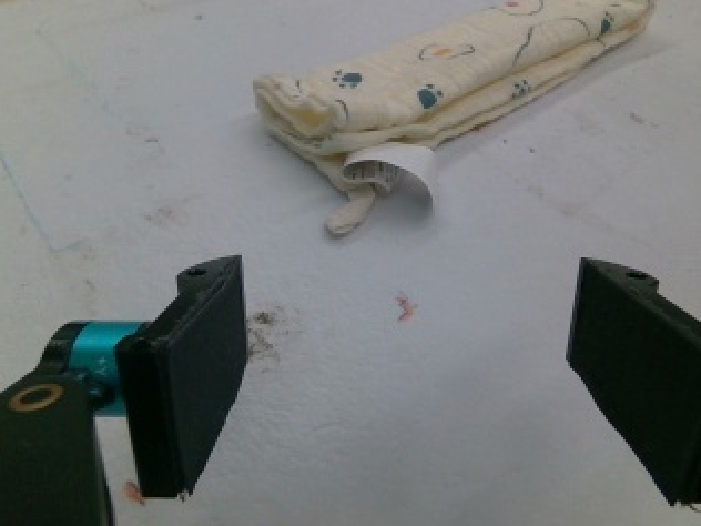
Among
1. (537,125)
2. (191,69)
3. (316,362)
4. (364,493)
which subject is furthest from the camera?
(191,69)

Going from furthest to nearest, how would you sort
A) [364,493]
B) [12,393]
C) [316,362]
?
[316,362] > [364,493] > [12,393]

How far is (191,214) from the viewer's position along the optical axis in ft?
0.665

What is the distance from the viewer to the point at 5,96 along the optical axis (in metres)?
0.261

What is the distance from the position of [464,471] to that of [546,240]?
10.5 cm

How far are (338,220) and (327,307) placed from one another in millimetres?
41

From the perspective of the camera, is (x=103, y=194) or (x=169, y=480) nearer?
(x=169, y=480)

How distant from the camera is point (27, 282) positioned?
0.585ft

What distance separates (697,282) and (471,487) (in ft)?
0.420

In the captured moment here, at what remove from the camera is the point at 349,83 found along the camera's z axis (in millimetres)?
238

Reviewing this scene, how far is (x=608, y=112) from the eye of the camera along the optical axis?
26.6 cm

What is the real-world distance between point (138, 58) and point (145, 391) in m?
0.281

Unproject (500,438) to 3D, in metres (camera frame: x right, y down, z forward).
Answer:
(0.045, 0.053, 0.144)

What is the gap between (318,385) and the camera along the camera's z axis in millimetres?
154

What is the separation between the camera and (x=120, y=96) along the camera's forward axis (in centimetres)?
26.3

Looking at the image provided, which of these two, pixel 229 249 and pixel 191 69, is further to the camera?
pixel 191 69

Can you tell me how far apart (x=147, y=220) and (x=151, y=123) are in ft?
0.241

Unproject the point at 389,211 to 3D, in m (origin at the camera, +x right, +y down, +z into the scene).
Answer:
(0.017, -0.022, 0.207)

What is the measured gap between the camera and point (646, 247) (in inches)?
7.82

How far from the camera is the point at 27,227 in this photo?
0.647 ft

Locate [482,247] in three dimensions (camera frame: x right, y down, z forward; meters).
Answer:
(0.054, -0.006, 0.196)

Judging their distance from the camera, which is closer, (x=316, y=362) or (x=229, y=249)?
(x=316, y=362)

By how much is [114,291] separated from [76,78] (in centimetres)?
16.5
